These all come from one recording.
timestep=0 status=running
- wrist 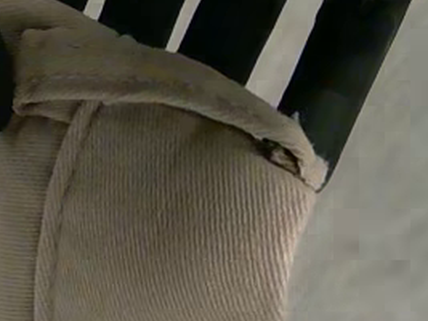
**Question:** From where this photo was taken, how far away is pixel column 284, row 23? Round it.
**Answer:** 0.69m

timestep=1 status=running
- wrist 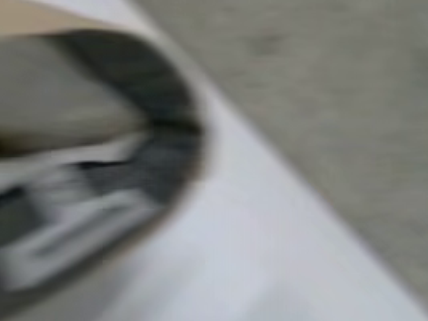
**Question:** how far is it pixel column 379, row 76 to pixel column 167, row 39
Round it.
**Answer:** 0.21m

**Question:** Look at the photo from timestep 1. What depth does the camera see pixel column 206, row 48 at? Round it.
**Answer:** 0.66m

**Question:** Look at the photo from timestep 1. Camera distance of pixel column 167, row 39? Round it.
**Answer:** 0.68m

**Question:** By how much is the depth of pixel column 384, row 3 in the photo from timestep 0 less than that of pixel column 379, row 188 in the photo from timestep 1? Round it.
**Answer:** 0.51m

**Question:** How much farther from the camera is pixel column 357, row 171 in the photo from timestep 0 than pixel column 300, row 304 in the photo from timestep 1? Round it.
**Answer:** 0.16m

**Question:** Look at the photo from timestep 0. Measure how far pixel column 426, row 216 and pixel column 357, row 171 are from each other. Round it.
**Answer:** 0.07m

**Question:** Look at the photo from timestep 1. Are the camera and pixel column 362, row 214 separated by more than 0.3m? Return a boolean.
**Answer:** True

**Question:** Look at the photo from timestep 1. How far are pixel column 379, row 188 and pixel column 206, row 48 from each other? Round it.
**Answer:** 0.22m

